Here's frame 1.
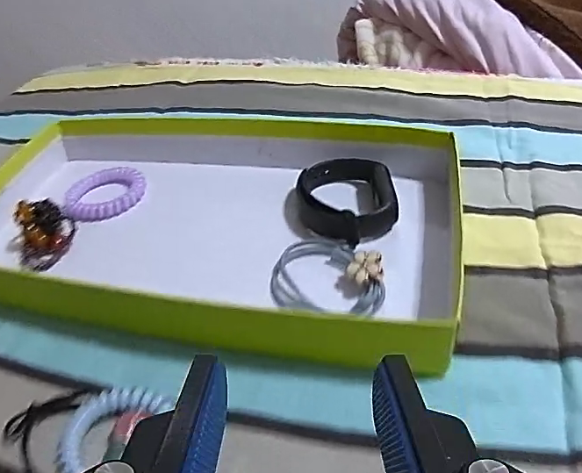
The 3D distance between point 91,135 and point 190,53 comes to 1055 mm.
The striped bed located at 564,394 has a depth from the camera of 197 mm.
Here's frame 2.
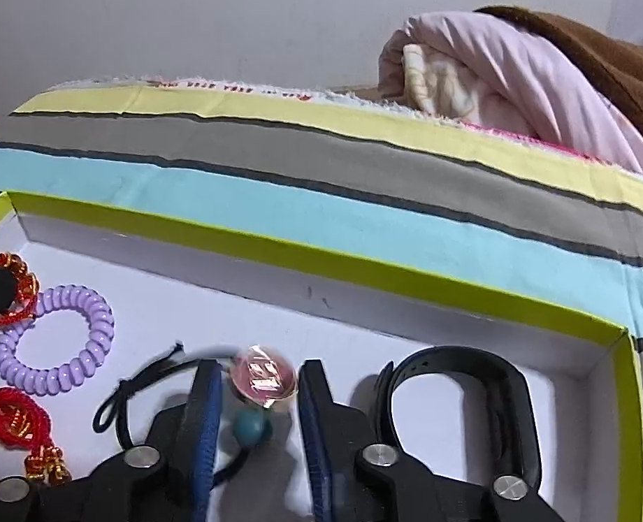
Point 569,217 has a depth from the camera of 210 mm.
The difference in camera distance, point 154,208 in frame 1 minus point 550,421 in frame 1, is 129 mm.
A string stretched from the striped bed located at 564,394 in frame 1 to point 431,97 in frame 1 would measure 275 mm.
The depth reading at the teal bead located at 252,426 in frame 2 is 121 mm.
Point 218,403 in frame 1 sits 111 mm from the camera.
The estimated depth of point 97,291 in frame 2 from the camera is 166 mm.
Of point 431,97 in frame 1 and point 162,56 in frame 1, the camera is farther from point 162,56 in frame 1.
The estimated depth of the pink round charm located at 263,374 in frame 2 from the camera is 124 mm.
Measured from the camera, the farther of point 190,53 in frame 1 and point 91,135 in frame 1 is point 190,53 in frame 1.
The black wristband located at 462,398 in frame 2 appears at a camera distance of 140 mm.
